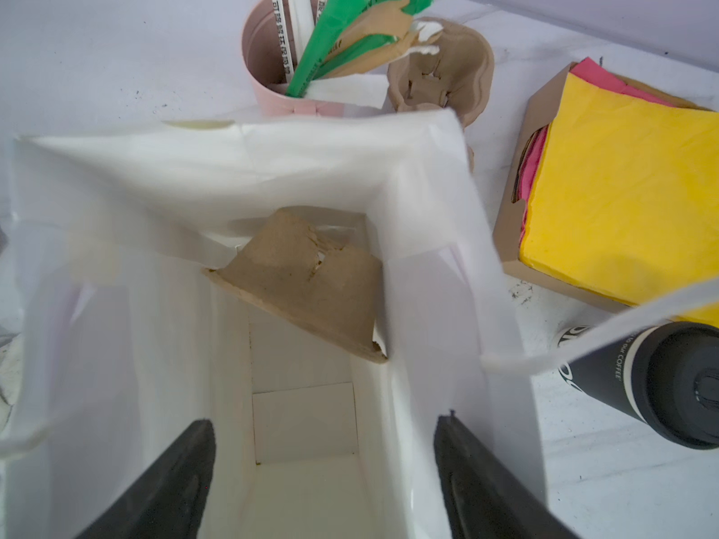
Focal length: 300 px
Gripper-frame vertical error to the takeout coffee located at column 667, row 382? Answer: Down 0.090 meters
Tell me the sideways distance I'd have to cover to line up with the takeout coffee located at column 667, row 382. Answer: Right 0.258 meters
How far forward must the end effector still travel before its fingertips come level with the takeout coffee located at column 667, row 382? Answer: Roughly 0.098 meters
